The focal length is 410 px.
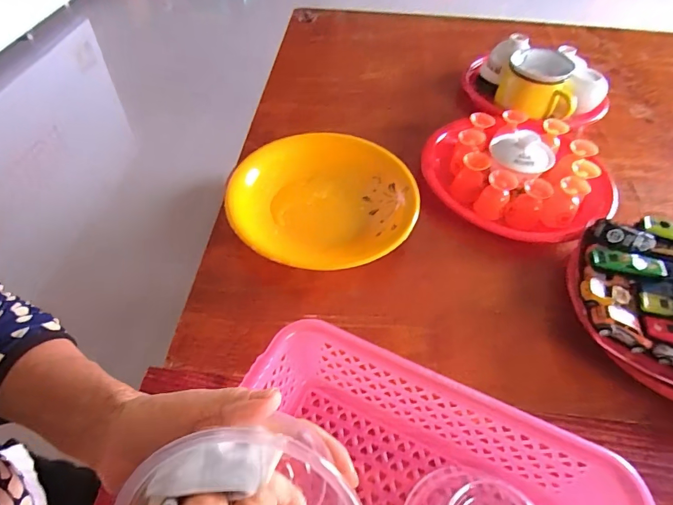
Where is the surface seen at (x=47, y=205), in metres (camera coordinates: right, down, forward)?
(-1.535, -0.249, 2.114)

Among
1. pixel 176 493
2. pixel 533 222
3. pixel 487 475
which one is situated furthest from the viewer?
pixel 533 222

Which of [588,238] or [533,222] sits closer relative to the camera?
[588,238]

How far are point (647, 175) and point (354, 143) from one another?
0.452m

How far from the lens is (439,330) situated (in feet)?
1.511

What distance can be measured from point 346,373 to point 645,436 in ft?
0.958

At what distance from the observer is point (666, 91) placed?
2.691ft

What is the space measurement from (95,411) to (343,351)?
0.661ft

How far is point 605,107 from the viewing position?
2.318 ft

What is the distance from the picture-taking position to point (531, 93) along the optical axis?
0.669m

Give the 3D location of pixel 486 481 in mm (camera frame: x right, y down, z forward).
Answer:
(131, 202, 369)

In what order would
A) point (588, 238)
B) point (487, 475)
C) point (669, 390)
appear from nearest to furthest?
1. point (487, 475)
2. point (669, 390)
3. point (588, 238)

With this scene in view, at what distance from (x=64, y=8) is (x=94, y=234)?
115.0cm

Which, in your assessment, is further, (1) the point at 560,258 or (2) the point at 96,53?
(2) the point at 96,53

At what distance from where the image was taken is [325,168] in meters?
0.600

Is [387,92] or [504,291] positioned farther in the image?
[387,92]

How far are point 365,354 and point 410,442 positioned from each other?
3.82 inches

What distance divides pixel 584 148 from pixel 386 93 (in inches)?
14.20

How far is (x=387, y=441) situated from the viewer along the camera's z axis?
38.4 cm

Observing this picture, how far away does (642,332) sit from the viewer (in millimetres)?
428

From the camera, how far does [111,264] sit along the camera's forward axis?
2295mm

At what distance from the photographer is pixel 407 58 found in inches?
33.49

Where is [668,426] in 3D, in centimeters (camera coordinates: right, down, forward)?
(31.9, 16.8, 41.1)
